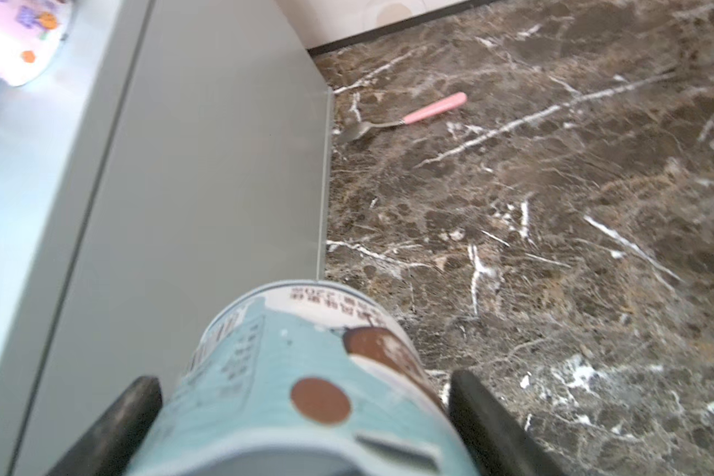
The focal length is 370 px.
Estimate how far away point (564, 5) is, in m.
0.475
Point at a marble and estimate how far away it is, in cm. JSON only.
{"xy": [589, 233], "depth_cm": 37.6}
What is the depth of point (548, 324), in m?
0.365
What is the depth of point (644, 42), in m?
0.417
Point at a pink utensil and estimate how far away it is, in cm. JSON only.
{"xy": [357, 129], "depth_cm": 54.5}
